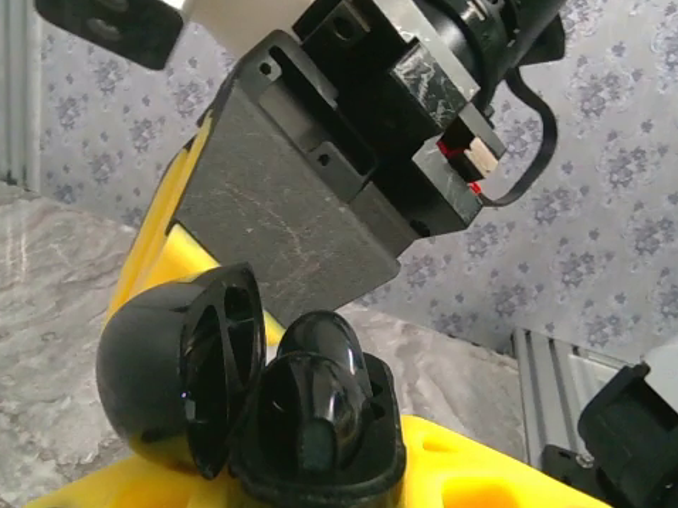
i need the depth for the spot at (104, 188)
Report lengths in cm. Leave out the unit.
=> 78
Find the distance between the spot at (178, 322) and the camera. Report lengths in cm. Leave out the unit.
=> 6
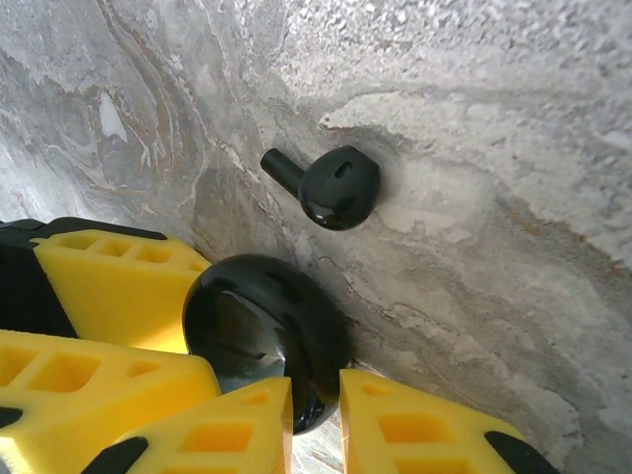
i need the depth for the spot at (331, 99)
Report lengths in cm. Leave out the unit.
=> 8
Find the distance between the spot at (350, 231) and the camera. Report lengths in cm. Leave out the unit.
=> 9
